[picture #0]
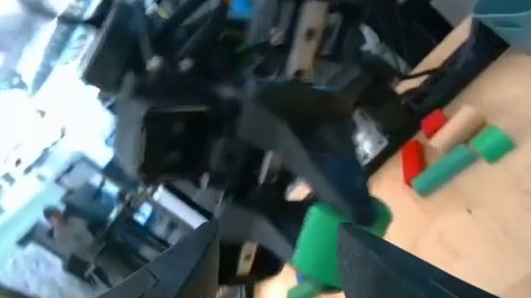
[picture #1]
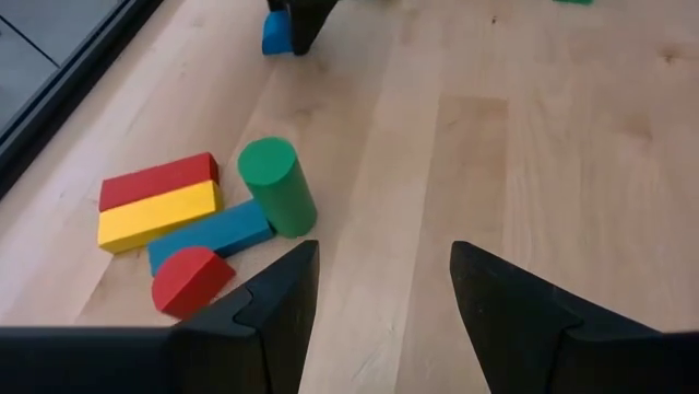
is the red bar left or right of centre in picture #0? right
